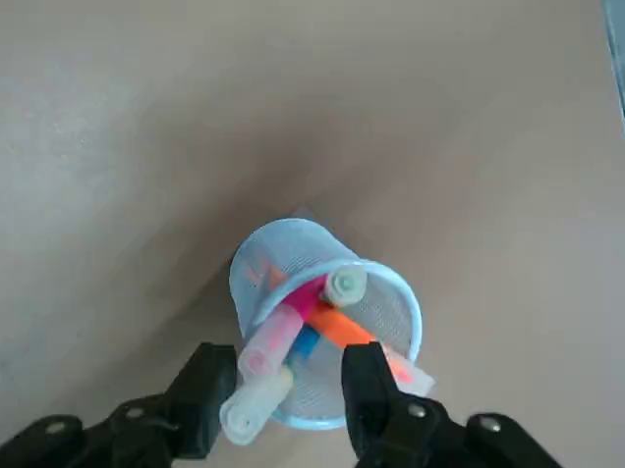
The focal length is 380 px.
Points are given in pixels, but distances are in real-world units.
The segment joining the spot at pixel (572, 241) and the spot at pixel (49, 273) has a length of 0.409 m.
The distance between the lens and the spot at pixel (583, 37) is 0.288 m.
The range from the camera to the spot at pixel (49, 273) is 0.219 m.
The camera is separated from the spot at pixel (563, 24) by 0.279 m.
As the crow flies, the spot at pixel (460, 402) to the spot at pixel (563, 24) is 0.328 m.
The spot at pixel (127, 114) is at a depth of 0.210 m.
